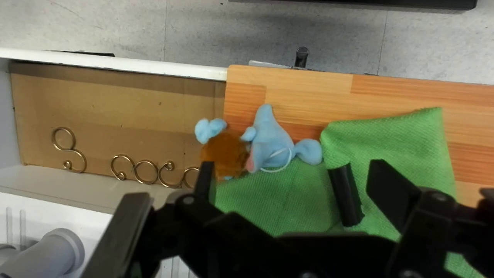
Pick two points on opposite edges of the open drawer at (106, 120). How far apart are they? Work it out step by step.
Actual size ≈ 16.4 cm
Edge pixels: (98, 210), (113, 57)
Size in pixels = √((113 − 98)² + (210 − 57)²) = 154 px
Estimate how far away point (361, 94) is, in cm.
24.4
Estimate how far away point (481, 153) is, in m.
0.233
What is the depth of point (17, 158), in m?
0.433
